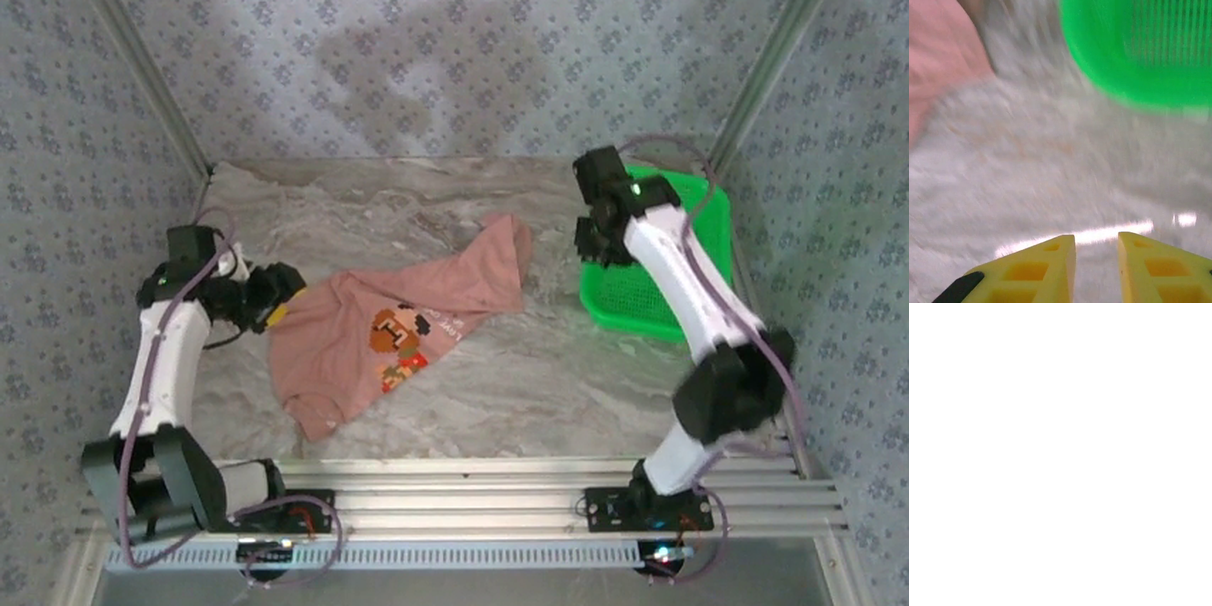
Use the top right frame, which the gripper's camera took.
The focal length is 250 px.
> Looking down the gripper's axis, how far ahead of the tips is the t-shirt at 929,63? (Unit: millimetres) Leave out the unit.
204
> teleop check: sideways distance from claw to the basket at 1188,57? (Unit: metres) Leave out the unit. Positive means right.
+0.091
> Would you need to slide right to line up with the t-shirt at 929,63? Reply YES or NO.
NO
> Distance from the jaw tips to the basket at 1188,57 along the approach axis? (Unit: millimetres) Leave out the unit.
183
